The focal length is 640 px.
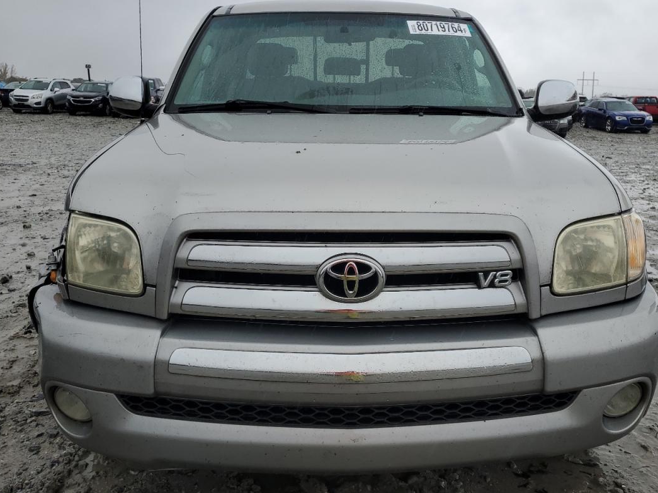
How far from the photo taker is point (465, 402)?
1.69m

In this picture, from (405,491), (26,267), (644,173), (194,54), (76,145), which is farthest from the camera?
(76,145)

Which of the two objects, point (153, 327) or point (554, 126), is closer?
point (153, 327)

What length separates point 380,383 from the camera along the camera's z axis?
159 centimetres

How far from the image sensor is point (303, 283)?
1.70 meters

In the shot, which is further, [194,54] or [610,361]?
[194,54]

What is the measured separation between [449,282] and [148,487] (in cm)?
130

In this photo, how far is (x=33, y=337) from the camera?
11.6ft

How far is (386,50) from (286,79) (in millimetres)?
500

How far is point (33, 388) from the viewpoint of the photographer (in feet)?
9.81

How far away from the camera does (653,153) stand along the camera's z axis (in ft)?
53.7

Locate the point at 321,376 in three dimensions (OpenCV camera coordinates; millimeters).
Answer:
(-18, 325, 1595)

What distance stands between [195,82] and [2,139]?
1444 centimetres

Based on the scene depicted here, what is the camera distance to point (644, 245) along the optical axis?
197cm

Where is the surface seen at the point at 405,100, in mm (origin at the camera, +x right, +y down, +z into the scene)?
(333, -633, 2758)

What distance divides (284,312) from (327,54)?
1.67 meters

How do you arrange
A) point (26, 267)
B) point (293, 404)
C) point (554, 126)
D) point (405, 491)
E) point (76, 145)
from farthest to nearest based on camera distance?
point (554, 126)
point (76, 145)
point (26, 267)
point (405, 491)
point (293, 404)

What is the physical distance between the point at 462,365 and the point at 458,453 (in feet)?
0.78

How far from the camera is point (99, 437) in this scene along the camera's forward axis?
1.78 m

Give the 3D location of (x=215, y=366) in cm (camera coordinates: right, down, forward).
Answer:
(-29, 30, 163)

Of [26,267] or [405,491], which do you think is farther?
[26,267]

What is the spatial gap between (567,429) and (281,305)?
0.85 metres

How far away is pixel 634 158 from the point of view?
14818mm
